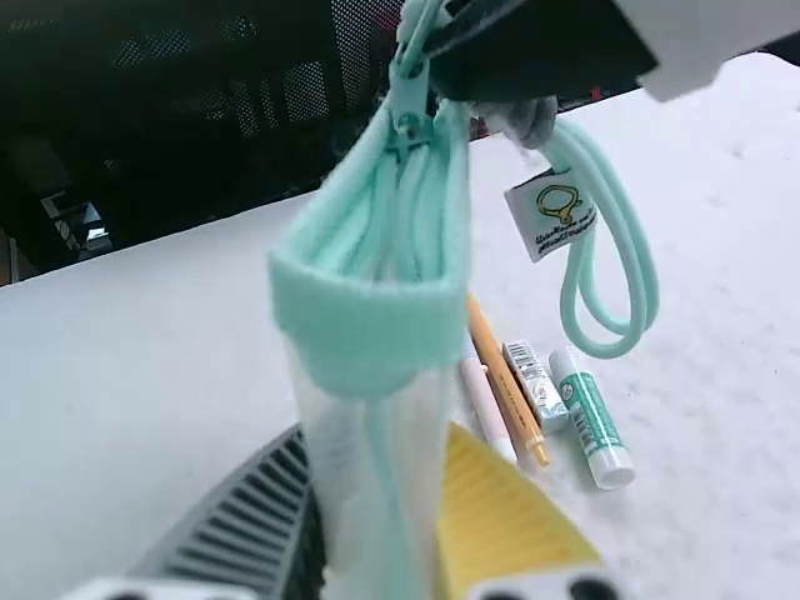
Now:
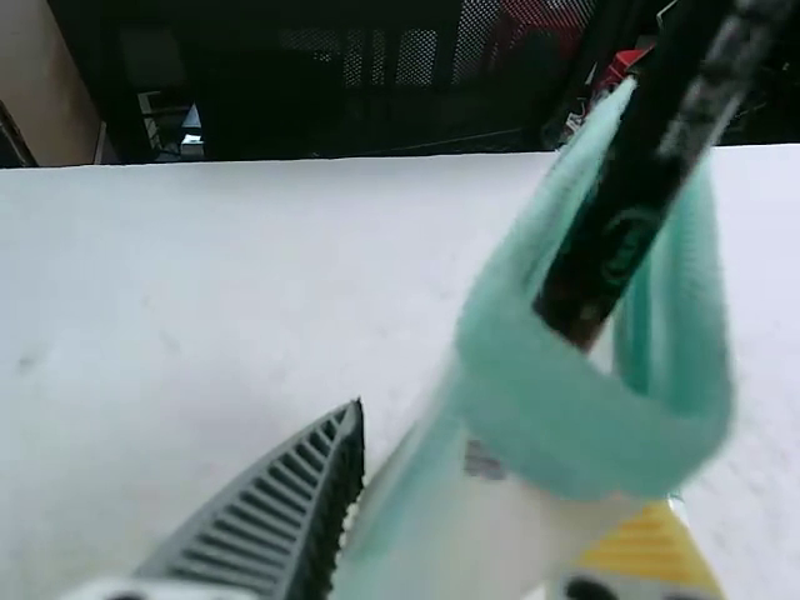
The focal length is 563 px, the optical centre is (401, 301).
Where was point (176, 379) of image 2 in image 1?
[119, 477]
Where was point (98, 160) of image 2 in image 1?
[14, 277]
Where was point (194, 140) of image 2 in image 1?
[98, 233]
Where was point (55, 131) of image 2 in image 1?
out of view
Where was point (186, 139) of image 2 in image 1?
[91, 234]
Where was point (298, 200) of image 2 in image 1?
[205, 266]
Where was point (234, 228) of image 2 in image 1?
[147, 311]
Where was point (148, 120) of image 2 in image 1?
[58, 223]
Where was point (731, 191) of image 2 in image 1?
[611, 144]
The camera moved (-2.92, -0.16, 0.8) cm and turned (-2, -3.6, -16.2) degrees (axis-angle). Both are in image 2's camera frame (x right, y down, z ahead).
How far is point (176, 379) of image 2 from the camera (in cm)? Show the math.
In image 1: (119, 477)
Lens distortion: small
With the camera's turn undone = (119, 477) rotated by (2, 3.6, 16.2) degrees = (130, 374)
Parallax in x = 130 - 176 = -46 px
Pixels from centre = 130 - 401 = -271 px
Depth = (focal length · move right - pixels from centre · move ahead) / parallax = (563 · (-2.92) - (-271) · 0.8) / (-46) = (-1643.96 - (-216.8)) / (-46) = -1427.16 / (-46) = 31.0 cm
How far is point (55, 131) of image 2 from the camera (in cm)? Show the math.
In image 1: out of view, so can't triangulate
Estimated depth ≈ 102.7 cm
